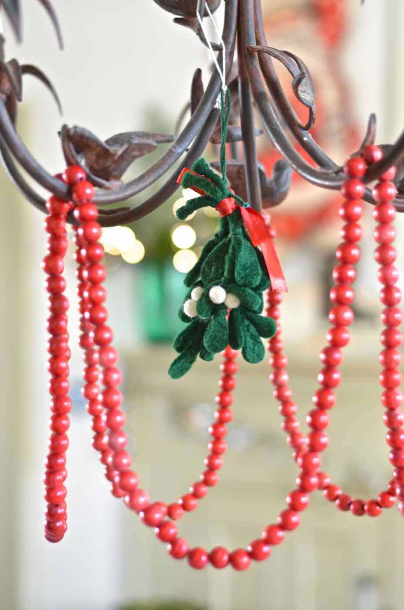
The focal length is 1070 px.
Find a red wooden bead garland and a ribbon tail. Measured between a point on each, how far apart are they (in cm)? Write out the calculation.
Red wooden bead garland: at (56, 371), depth ≈ 60.0 cm
Ribbon tail: at (273, 266), depth ≈ 59.1 cm
Gap in the image plane ≈ 13.4 cm
Depth gap = 60.0 - 59.1 = 0.9 cm
Straight-line distance = √(gap in the image plane² + depth gap²) = √(13.4² + 0.9²) = 13.4 cm
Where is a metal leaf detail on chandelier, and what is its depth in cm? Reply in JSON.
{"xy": [106, 152], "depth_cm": 58.0}
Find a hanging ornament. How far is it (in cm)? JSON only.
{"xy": [225, 271], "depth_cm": 58.4}
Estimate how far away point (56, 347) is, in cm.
60.1
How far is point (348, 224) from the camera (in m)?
0.57
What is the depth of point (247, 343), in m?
0.58
